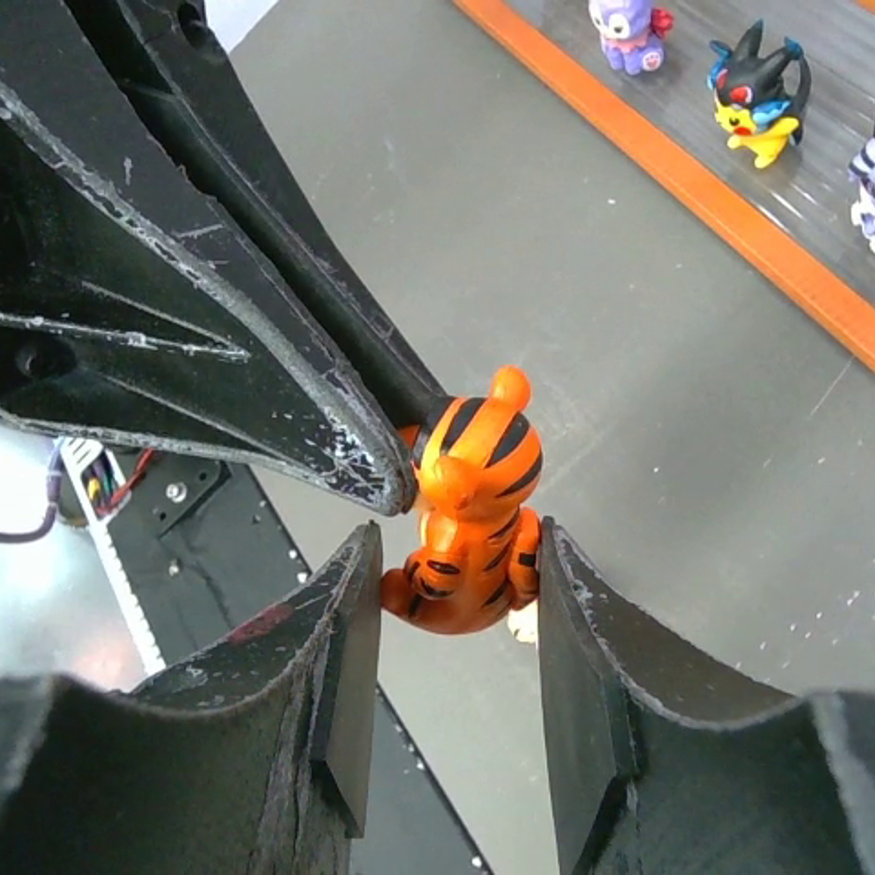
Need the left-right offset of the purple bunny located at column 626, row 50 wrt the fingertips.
right 8.9 centimeters

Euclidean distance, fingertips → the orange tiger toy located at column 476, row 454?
3.3 centimeters

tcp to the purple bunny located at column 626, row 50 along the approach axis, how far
36.3 centimeters

